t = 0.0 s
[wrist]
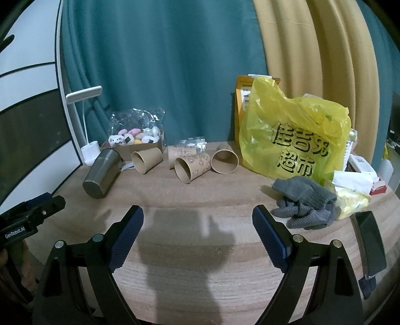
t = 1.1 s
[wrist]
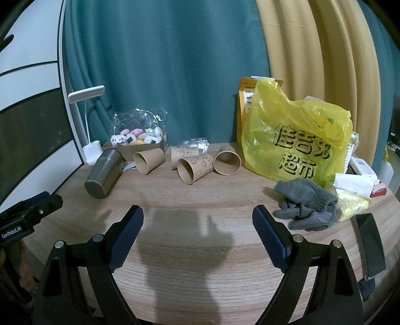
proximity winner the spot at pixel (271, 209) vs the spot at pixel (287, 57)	The spot at pixel (271, 209).
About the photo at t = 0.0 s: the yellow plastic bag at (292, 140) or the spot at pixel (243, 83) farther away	The spot at pixel (243, 83).
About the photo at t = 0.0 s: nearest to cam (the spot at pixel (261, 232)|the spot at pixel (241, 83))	The spot at pixel (261, 232).
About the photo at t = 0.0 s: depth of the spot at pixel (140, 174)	18.3in.
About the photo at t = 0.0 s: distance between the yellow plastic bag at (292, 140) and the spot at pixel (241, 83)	9.1in.
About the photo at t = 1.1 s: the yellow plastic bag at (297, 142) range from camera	12.9in.
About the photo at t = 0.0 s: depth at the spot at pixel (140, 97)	20.8in.
